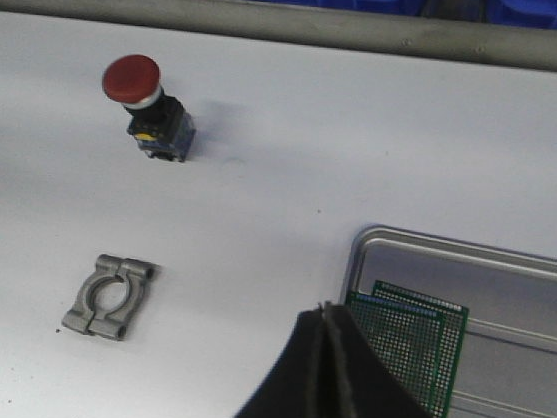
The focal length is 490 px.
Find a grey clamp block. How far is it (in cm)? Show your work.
Location: (133, 273)
Endpoints: (90, 334), (127, 259)
Span in pixels = sqrt((127 - 90)^2 + (334 - 259)^2) = 84 px
True span: about 5.2 cm
Distance = focal length * true span / span in pixels = 490 * 5.2 / 84 = 30.3 cm
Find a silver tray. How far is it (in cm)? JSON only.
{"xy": [546, 385], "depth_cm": 28.3}
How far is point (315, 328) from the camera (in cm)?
10.0
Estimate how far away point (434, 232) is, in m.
0.334
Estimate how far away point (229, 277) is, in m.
0.333
